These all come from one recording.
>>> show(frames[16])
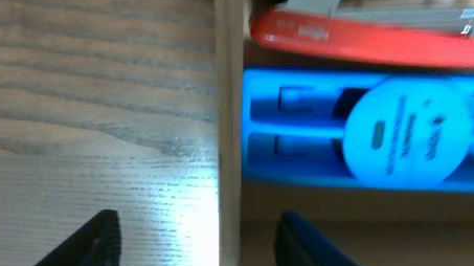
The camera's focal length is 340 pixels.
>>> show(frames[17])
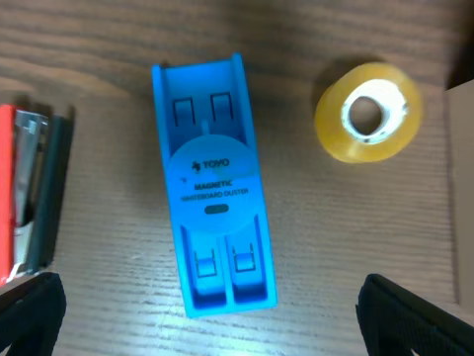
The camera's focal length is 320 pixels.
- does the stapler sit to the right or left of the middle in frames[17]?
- Left.
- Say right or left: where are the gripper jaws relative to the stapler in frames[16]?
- Left.
